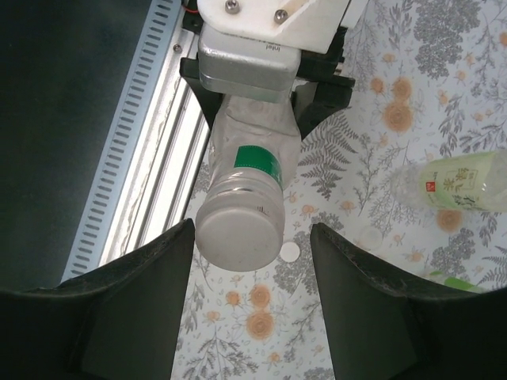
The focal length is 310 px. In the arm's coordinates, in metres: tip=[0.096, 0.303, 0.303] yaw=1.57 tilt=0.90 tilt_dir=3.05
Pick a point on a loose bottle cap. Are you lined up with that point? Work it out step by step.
Loose bottle cap: pixel (291, 252)
Spot straight below the gripper: (251, 228)
Gap right in the picture ≈ 0.083 m
Gap up in the picture ≈ -0.062 m
Picture right, in the arm's axes = (cos(yaw), sin(yaw)) = (cos(1.57), sin(1.57)) = (0.001, 1.000)
Picture up, in the arm's axes = (-sin(yaw), cos(yaw)) = (-1.000, 0.001)
Move = gap right × picture right + gap up × picture up = 0.083 × (0.001, 1.000) + (-0.062) × (-1.000, 0.001) = (0.062, 0.083) m
New position = tip + move = (0.096, 0.303) + (0.062, 0.083) = (0.158, 0.386) m
Distance to move = √(0.062² + 0.083²) = 0.104 m
Lined up (within 0.02 m)? 0.104 ≥ 0.02, so no
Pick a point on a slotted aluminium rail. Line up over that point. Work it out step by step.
Slotted aluminium rail: pixel (150, 158)
Spot straight below the gripper: (251, 228)
Gap right in the picture ≈ -0.112 m
Gap up in the picture ≈ 0.068 m
Picture right, in the arm's axes = (cos(yaw), sin(yaw)) = (cos(1.57), sin(1.57)) = (0.001, 1.000)
Picture up, in the arm's axes = (-sin(yaw), cos(yaw)) = (-1.000, 0.001)
Move = gap right × picture right + gap up × picture up = -0.112 × (0.001, 1.000) + 0.068 × (-1.000, 0.001) = (-0.068, -0.112) m
New position = tip + move = (0.096, 0.303) + (-0.068, -0.112) = (0.028, 0.191) m
Distance to move = √((-0.068)² + (-0.112)²) = 0.131 m
Lined up before the move (within 0.02 m)? 0.131 ≥ 0.02, so no
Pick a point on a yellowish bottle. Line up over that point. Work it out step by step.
Yellowish bottle: pixel (463, 182)
Spot straight below the gripper: (251, 228)
Gap right in the picture ≈ 0.232 m
Gap up in the picture ≈ 0.030 m
Picture right, in the arm's axes = (cos(yaw), sin(yaw)) = (cos(1.57), sin(1.57)) = (0.001, 1.000)
Picture up, in the arm's axes = (-sin(yaw), cos(yaw)) = (-1.000, 0.001)
Move = gap right × picture right + gap up × picture up = 0.232 × (0.001, 1.000) + 0.030 × (-1.000, 0.001) = (-0.030, 0.232) m
New position = tip + move = (0.096, 0.303) + (-0.030, 0.232) = (0.066, 0.535) m
Distance to move = √((-0.030)² + 0.232²) = 0.234 m
Lined up before the move (within 0.02 m)? 0.234 ≥ 0.02, so no
